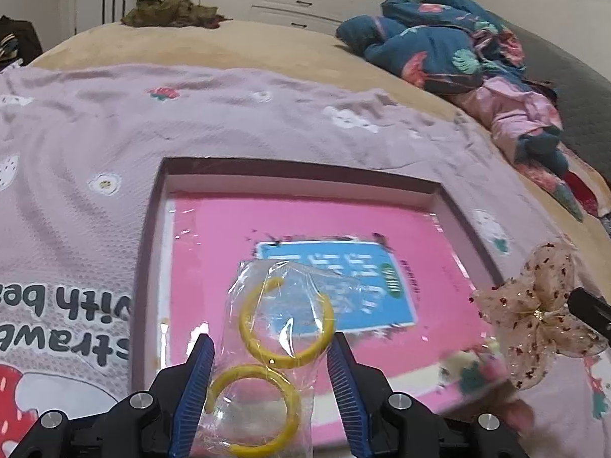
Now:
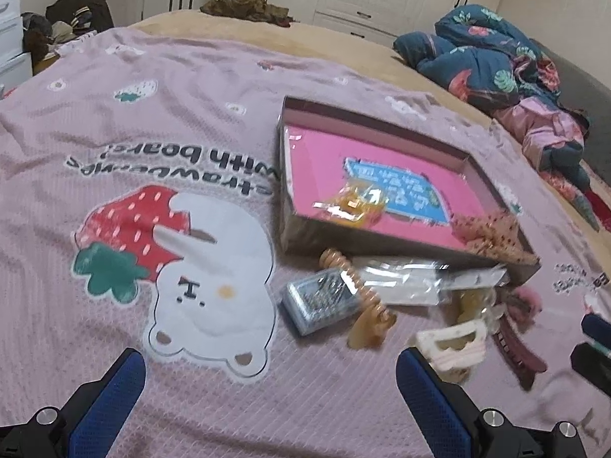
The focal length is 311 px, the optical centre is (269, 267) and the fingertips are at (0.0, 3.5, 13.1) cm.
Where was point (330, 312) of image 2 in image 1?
out of view
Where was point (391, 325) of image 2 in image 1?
out of view
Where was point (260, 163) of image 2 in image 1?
[121, 300]
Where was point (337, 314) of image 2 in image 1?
out of view
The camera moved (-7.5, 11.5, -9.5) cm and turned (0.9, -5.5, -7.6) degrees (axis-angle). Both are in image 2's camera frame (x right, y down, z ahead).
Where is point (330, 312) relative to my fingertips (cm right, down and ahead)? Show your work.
Same point in image 1: out of view, so can't triangulate
Estimated depth ≈ 18.9 cm
Right of the camera = (x - centre x) × depth / focal length = (330 - 269) × 18.9 / 311 = 3.7 cm
Down from the camera = (y - centre y) × depth / focal length = (312 - 267) × 18.9 / 311 = 2.7 cm
Offset = (right, down, depth) - fingertips = (3.7, 2.7, 18.9) - (0.0, 3.5, 13.1) = (3.7, -0.8, 5.8) cm
Between the fingers? no
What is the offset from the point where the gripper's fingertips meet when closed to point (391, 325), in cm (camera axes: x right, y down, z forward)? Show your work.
Same point in image 1: out of view, so can't triangulate
Estimated depth ≈ 19.3 cm
Right of the camera ≈ 8.1 cm
Down from the camera ≈ 3.9 cm
Offset = (right, down, depth) - fingertips = (8.1, 3.9, 19.3) - (0.0, 3.5, 13.1) = (8.1, 0.4, 6.2) cm
Between the fingers? no
